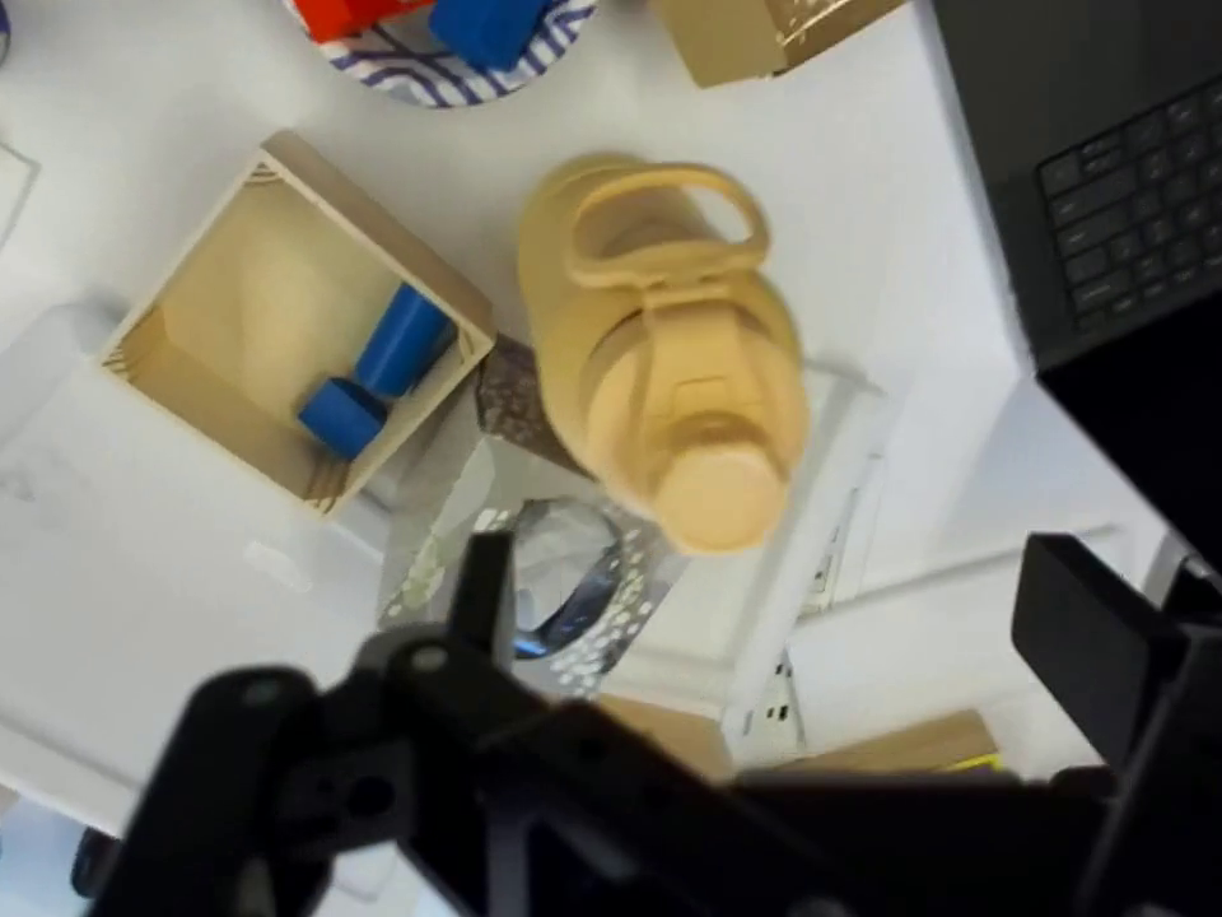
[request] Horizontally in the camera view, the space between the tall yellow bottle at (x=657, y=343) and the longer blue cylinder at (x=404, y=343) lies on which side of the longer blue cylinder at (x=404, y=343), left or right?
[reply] right
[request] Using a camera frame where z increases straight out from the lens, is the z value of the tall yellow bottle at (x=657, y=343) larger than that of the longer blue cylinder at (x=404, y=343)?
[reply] no
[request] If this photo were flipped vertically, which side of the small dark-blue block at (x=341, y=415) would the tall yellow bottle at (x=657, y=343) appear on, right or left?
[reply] right
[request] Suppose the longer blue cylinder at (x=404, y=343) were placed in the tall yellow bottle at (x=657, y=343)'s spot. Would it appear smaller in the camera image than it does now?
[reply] no
